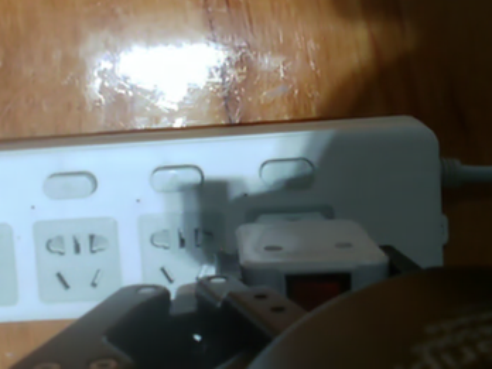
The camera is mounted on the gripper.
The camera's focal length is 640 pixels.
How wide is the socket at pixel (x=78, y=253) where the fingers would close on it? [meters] 0.033 metres
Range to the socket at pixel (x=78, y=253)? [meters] 0.250 metres
